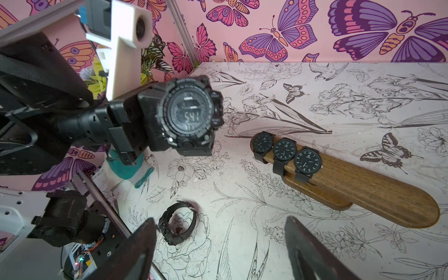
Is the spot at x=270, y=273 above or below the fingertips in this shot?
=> below
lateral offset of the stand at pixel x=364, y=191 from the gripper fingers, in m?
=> right 0.201
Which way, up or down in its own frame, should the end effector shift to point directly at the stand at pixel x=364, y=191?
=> down
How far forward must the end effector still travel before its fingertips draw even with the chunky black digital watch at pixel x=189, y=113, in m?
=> 0.047
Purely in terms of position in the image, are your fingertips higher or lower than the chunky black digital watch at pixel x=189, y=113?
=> lower
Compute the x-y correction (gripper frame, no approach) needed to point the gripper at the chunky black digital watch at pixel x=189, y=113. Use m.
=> left 0.023, up 0.051
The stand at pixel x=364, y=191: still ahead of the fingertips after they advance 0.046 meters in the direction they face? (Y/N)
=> Y
